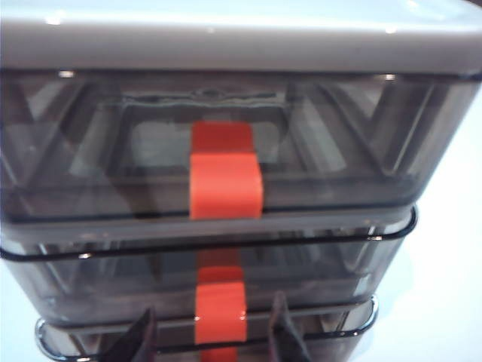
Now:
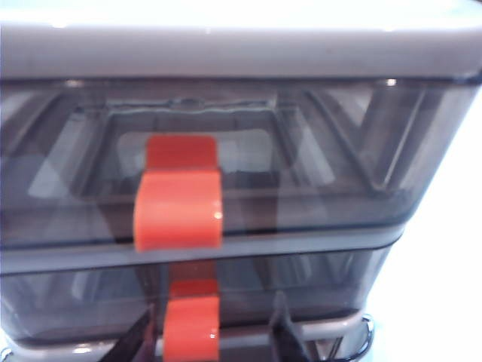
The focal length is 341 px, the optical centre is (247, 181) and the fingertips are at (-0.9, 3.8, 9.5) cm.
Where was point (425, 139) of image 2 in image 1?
[432, 128]
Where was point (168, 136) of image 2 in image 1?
[206, 120]
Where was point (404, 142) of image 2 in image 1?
[413, 131]
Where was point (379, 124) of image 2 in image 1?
[389, 115]
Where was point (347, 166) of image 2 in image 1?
[359, 154]
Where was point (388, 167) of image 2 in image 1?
[398, 154]
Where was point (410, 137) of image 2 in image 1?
[419, 127]
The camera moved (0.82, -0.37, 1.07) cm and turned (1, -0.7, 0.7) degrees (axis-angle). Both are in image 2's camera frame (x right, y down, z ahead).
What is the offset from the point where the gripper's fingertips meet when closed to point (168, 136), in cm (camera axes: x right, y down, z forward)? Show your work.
Match in image 1: (206, 120)
Lens distortion: small
Without the rotation = (206, 120) rotated by (-1, 0.7, -0.7) degrees = (210, 127)
Disparity in x = 210 - 168 = 42 px
Pixels from centre = 210 - 247 = -37 px
Depth = (focal length * move right - pixels from centre * move ahead) / disparity = (341 * 0.82 - (-37) * 1.07) / 42 = (279.62 - (-39.59)) / 42 = 319.21 / 42 = 7.6 cm
Right of the camera = (x - centre x) * depth / focal length = (168 - 247) * 7.6 / 341 = -1.8 cm
Down from the camera = (y - centre y) * depth / focal length = (136 - 181) * 7.6 / 341 = -1.0 cm
From the fingertips = (right, down, depth) - fingertips = (-1.8, -1.0, 7.6) - (-0.9, 3.8, 9.5) = (-0.9, -4.8, -1.9) cm
Would closing now pinch that exact spot? no
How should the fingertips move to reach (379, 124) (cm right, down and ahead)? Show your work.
Match in image 1: (389, 115)
Lens distortion: small
Without the rotation = (389, 115) rotated by (-1, 0.7, -0.7) degrees = (393, 119)
Disparity in x = 393 - 379 = 14 px
Pixels from centre = 393 - 247 = 146 px
Depth = (focal length * move right - pixels from centre * move ahead) / disparity = (341 * 0.82 - 146 * 1.07) / 14 = (279.62 - 156.22) / 14 = 123.4 / 14 = 8.8 cm
Right of the camera = (x - centre x) * depth / focal length = (379 - 247) * 8.8 / 341 = 3.4 cm
Down from the camera = (y - centre y) * depth / focal length = (124 - 181) * 8.8 / 341 = -1.5 cm
From the fingertips = (right, down, depth) - fingertips = (3.4, -1.5, 8.8) - (-0.9, 3.8, 9.5) = (4.3, -5.3, -0.7) cm
Would closing now pinch that exact spot? no
